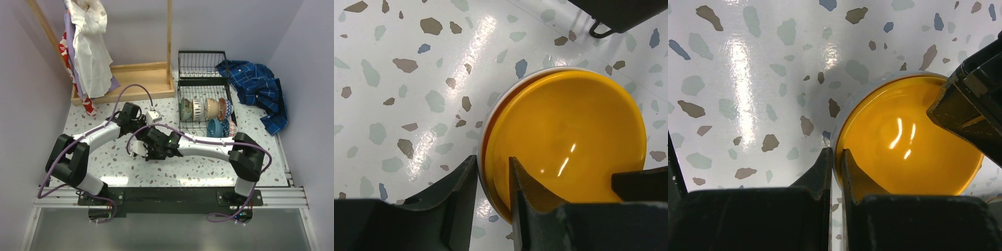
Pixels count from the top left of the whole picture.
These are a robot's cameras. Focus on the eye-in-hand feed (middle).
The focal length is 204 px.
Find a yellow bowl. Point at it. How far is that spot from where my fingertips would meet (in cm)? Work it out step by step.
Where the fingertips would meet: pixel (492, 160), depth ≈ 14.8 cm
Yellow bowl: pixel (568, 130), depth ≈ 16.1 cm
Forward = object depth - fingertip depth = 16.1 - 14.8 = 1.3 cm
Right of the fingertips ≈ 5.9 cm
Down from the fingertips ≈ -2.1 cm
Distance = √(forward² + right² + down²) = √(1.3² + 5.9² + (-2.1)²) = 6.4 cm
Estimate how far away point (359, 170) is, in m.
0.180
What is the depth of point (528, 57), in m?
0.193
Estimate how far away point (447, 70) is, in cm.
18.4
